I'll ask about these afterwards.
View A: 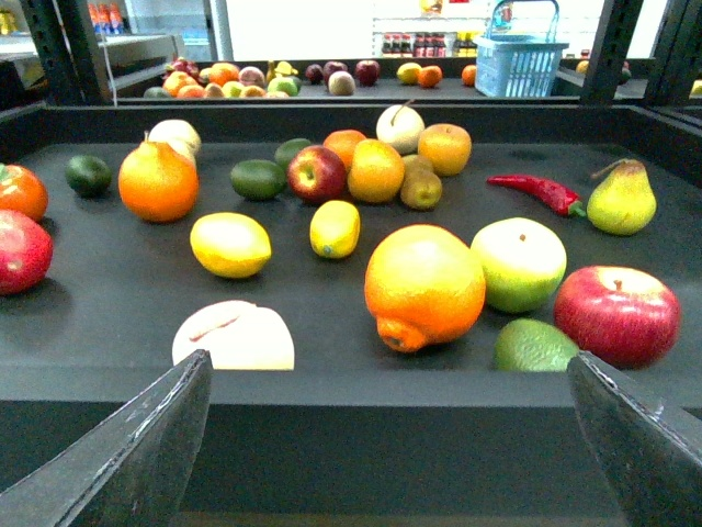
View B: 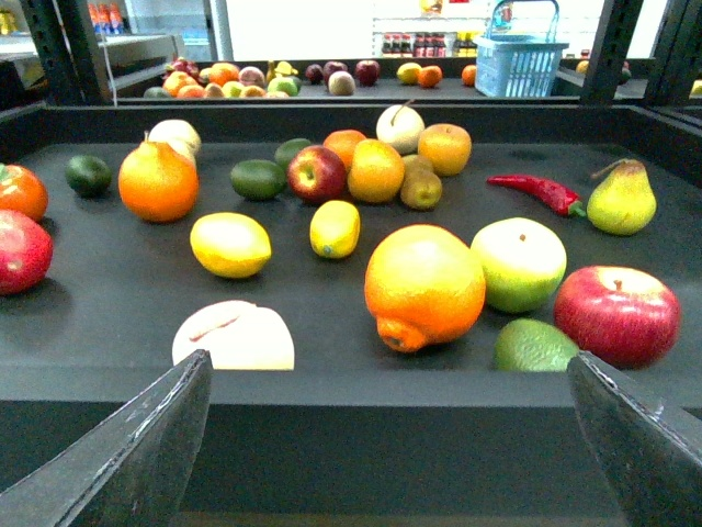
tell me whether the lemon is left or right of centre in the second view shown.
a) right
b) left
b
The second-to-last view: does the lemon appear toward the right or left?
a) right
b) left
b
